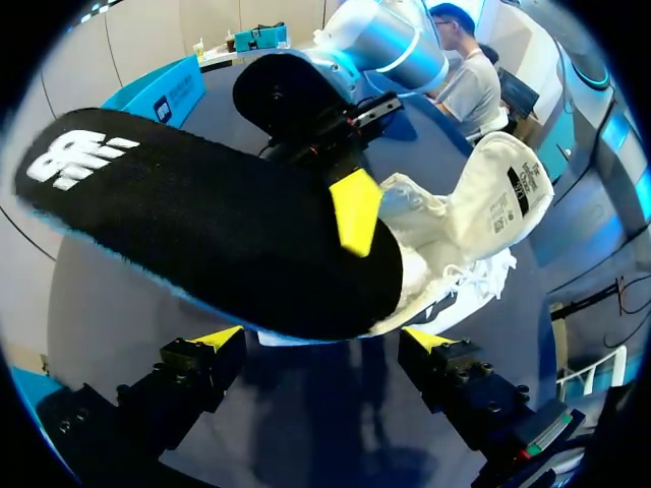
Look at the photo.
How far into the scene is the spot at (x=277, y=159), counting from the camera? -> The camera is 15.9 centimetres from the spot at (x=277, y=159).
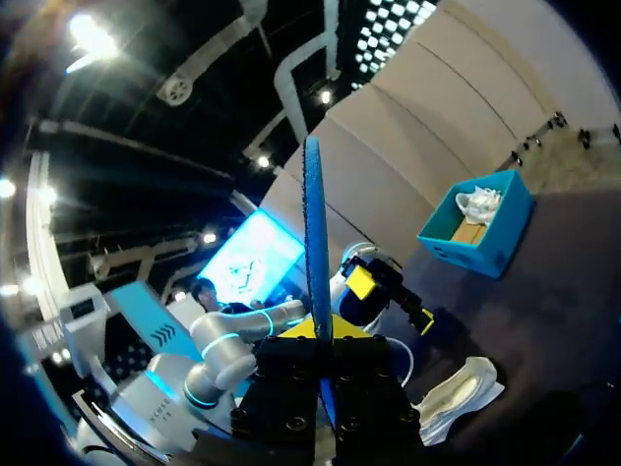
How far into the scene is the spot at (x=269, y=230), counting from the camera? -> The camera is 203.3 centimetres from the spot at (x=269, y=230).
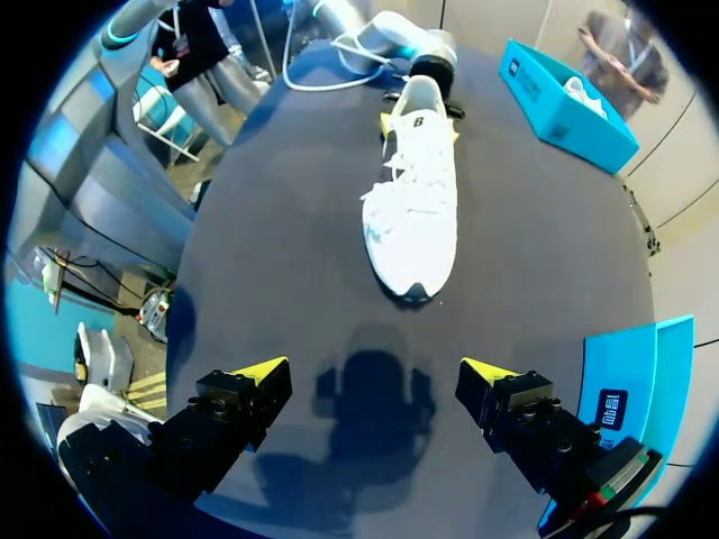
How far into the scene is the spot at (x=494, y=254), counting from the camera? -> The camera is 28.5 centimetres from the spot at (x=494, y=254).
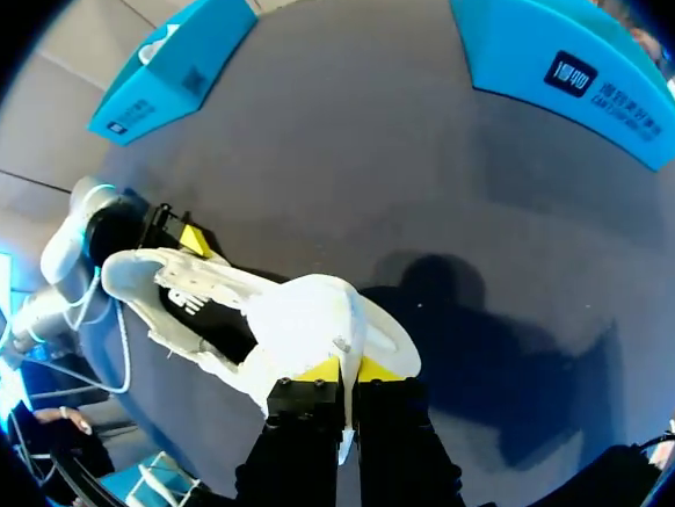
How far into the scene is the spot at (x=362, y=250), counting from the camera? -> The camera is 21.1 centimetres from the spot at (x=362, y=250).
